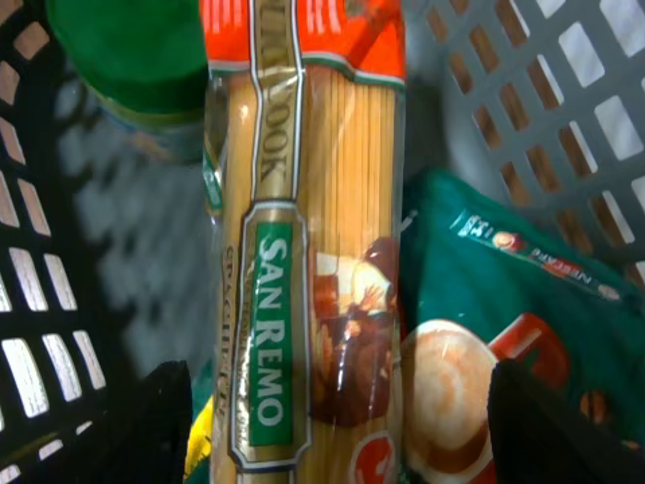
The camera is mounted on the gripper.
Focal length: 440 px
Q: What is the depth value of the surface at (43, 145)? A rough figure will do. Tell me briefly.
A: 226 millimeters or so.
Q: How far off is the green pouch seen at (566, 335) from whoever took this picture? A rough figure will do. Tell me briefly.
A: It's roughly 160 millimeters from the lens.
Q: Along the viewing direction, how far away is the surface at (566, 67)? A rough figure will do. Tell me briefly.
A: The camera is 193 millimeters from the surface at (566, 67).
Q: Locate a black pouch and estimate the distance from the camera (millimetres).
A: I don't see a black pouch.
